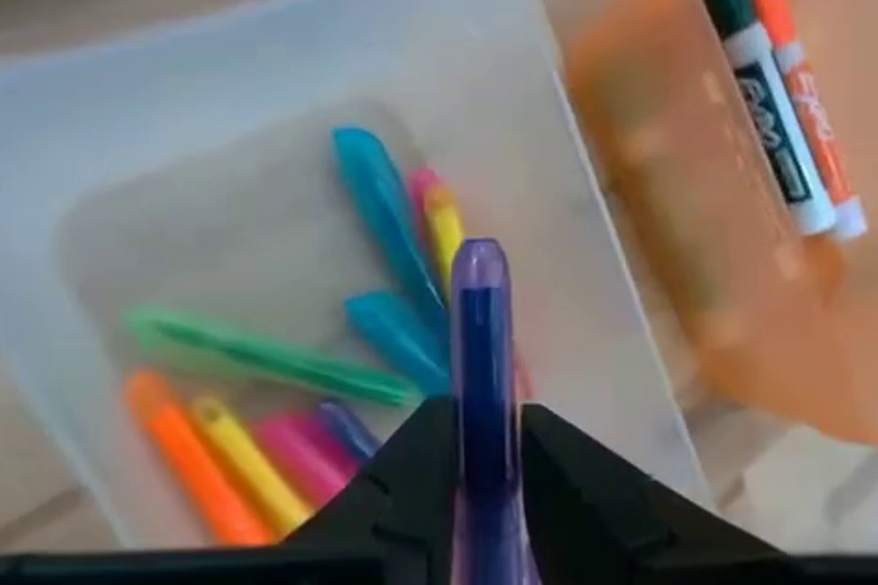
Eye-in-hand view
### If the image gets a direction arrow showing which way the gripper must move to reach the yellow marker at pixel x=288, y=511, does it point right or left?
Left.

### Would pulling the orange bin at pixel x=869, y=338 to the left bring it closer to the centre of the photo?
Yes.

